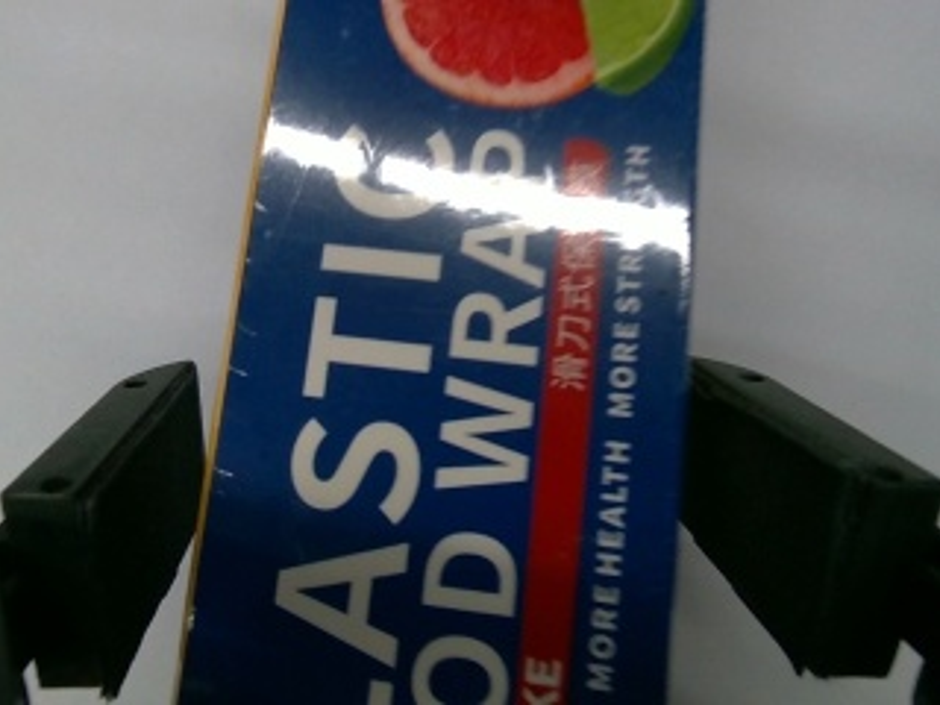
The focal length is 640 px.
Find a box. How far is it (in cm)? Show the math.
Position in the image: (445, 494)
Endpoints: (230, 338), (684, 368)
Apparent size = sqrt((684 - 230)^2 + (368 - 338)^2) = 455 px
Real size: about 5.6 cm
Distance = focal length * real size / apparent size = 640 * 5.6 / 455 = 7.9 cm
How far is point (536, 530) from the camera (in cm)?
7.9
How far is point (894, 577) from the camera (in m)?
0.06
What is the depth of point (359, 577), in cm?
8.0
